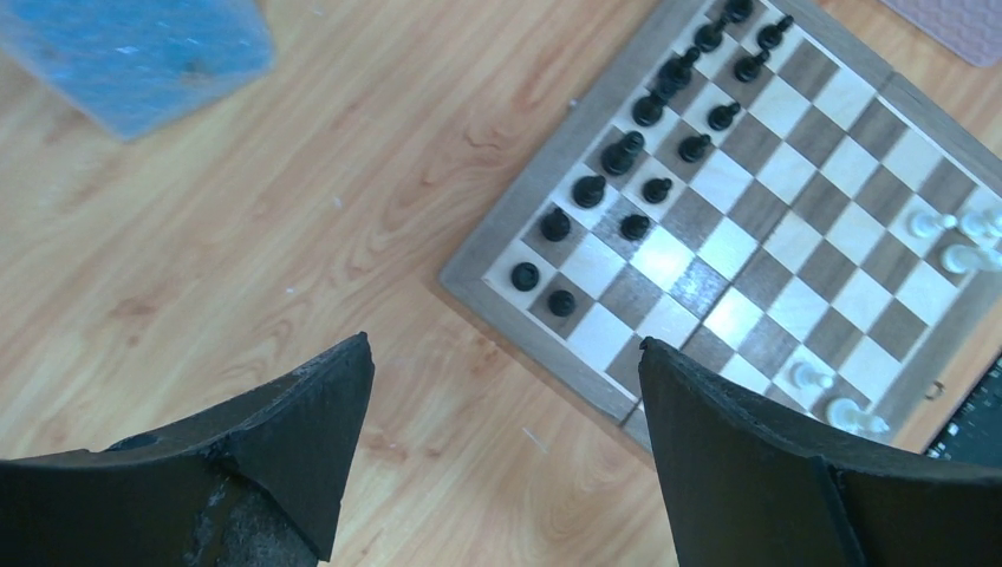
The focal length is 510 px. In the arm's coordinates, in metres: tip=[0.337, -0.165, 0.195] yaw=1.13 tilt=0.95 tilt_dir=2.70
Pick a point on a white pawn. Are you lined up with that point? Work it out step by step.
White pawn: pixel (965, 259)
Going straight down, the gripper lands at: (502, 334)
Gap right in the picture ≈ 0.295 m
Gap up in the picture ≈ 0.051 m
Picture right, in the arm's axes = (cos(yaw), sin(yaw)) = (cos(1.13), sin(1.13)) = (0.427, 0.904)
Picture up, in the arm's axes = (-sin(yaw), cos(yaw)) = (-0.904, 0.427)
Move = gap right * picture right + gap up * picture up = 0.295 * (0.427, 0.904) + 0.051 * (-0.904, 0.427) = (0.080, 0.288) m
Target = tip + move = (0.337, -0.165) + (0.080, 0.288) = (0.417, 0.123) m
Length of the move = sqrt(0.080^2 + 0.288^2) = 0.299 m
Lined up (within 0.02 m)? 0.299 >= 0.02, so no
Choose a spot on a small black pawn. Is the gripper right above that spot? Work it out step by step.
Small black pawn: pixel (721, 115)
Going straight down, the gripper lands at: (502, 334)
Gap right in the picture ≈ 0.131 m
Gap up in the picture ≈ 0.133 m
Picture right, in the arm's axes = (cos(yaw), sin(yaw)) = (cos(1.13), sin(1.13)) = (0.427, 0.904)
Picture up, in the arm's axes = (-sin(yaw), cos(yaw)) = (-0.904, 0.427)
Move = gap right * picture right + gap up * picture up = 0.131 * (0.427, 0.904) + 0.133 * (-0.904, 0.427) = (-0.064, 0.175) m
Target = tip + move = (0.337, -0.165) + (-0.064, 0.175) = (0.273, 0.010) m
Length of the move = sqrt((-0.064)^2 + 0.175^2) = 0.186 m
Lined up (within 0.02 m)? 0.186 >= 0.02, so no
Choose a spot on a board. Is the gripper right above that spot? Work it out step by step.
Board: pixel (778, 277)
Going straight down, the gripper lands at: (502, 334)
Gap right in the picture ≈ 0.171 m
Gap up in the picture ≈ 0.038 m
Picture right, in the arm's axes = (cos(yaw), sin(yaw)) = (cos(1.13), sin(1.13)) = (0.427, 0.904)
Picture up, in the arm's axes = (-sin(yaw), cos(yaw)) = (-0.904, 0.427)
Move = gap right * picture right + gap up * picture up = 0.171 * (0.427, 0.904) + 0.038 * (-0.904, 0.427) = (0.039, 0.171) m
Target = tip + move = (0.337, -0.165) + (0.039, 0.171) = (0.376, 0.006) m
Length of the move = sqrt(0.039^2 + 0.171^2) = 0.175 m
Lined up (within 0.02 m)? 0.175 >= 0.02, so no
